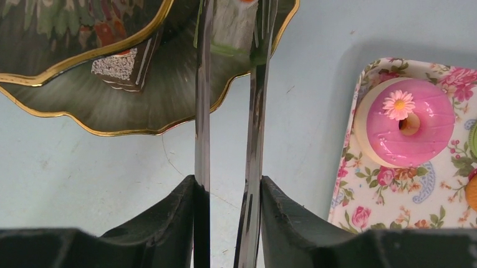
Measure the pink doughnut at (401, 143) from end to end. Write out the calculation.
Real size ≈ 6.6 cm
Edges: (404, 78), (404, 167)
Apparent size = 167 − 78 = 89 px
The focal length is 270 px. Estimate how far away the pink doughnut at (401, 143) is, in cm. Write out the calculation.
Distance = focal length × real size / apparent size = 270 × 6.6 / 89 = 20.0 cm
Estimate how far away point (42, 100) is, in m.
0.19
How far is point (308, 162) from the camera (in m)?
0.23
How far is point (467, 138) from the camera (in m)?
0.23
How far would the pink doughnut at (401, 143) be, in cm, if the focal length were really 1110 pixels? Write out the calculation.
Distance = focal length × real size / apparent size = 1110 × 6.6 / 89 = 82.3 cm
